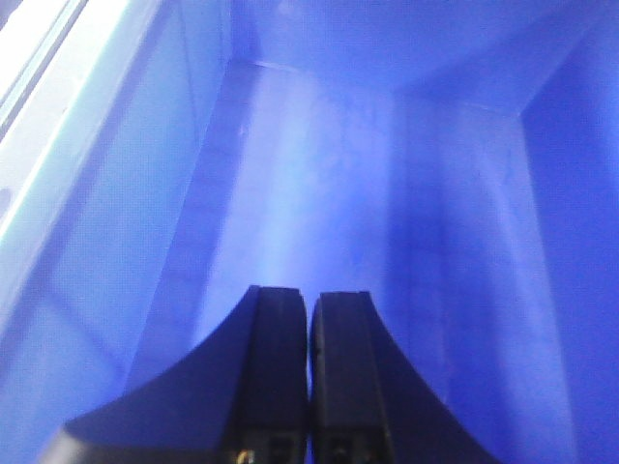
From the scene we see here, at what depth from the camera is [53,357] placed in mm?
204

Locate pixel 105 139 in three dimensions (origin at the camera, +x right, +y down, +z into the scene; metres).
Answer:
(-0.089, -0.032, 0.220)

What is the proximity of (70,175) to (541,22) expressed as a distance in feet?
1.34

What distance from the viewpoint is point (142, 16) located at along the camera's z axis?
0.826 ft

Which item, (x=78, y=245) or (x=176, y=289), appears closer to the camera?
(x=78, y=245)

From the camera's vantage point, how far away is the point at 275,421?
0.07 m

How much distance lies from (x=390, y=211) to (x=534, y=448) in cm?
20.1

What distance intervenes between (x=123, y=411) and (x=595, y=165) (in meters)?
0.41

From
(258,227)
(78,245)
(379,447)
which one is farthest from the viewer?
(258,227)

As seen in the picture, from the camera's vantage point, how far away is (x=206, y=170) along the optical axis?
0.41m

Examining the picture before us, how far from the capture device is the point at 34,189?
0.616 ft

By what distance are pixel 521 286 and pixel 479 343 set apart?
68 mm

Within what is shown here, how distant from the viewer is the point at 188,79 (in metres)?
0.34

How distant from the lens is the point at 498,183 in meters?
0.45

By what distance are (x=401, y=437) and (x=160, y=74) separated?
0.846 ft

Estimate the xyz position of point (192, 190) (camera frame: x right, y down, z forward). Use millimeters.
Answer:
(-88, -16, 395)

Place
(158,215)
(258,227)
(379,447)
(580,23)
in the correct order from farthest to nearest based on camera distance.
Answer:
1. (580,23)
2. (258,227)
3. (158,215)
4. (379,447)

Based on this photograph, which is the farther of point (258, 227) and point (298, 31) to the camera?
point (298, 31)

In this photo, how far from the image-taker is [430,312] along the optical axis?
369 mm

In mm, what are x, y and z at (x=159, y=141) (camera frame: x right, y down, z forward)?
(-88, -43, 299)

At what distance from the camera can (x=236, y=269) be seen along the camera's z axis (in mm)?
363

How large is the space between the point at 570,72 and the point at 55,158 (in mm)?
431

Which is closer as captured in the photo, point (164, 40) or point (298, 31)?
point (164, 40)
